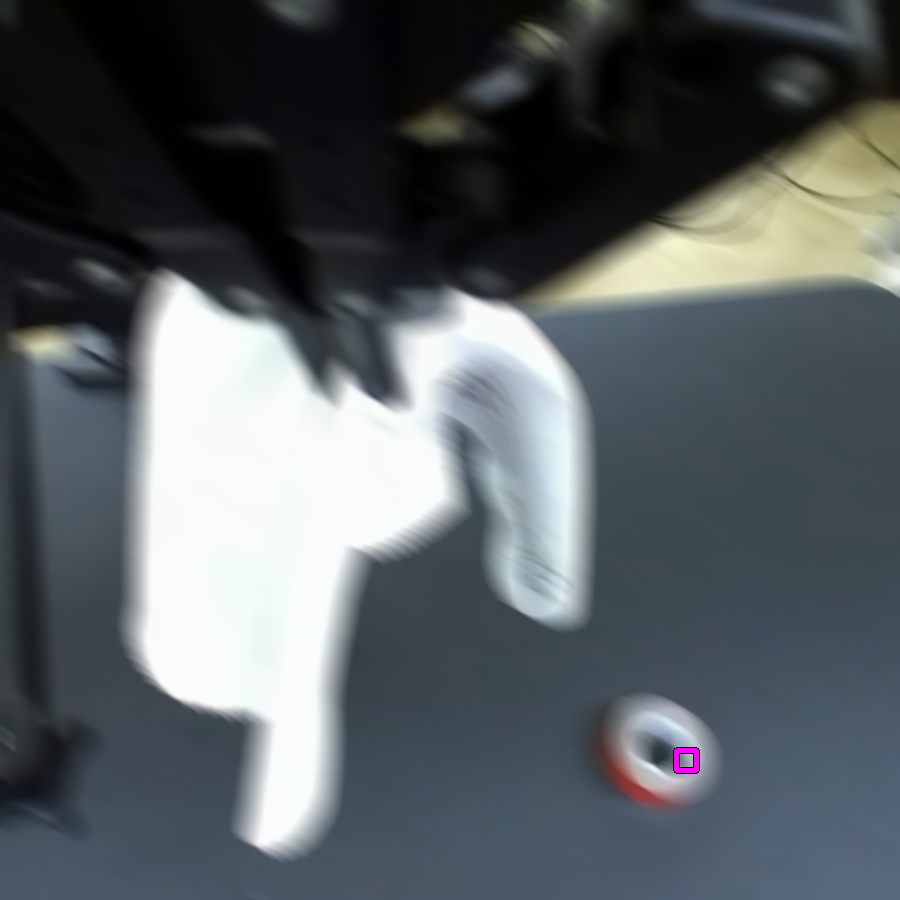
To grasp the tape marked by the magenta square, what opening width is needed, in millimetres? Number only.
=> 57
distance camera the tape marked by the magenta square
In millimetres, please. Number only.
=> 491
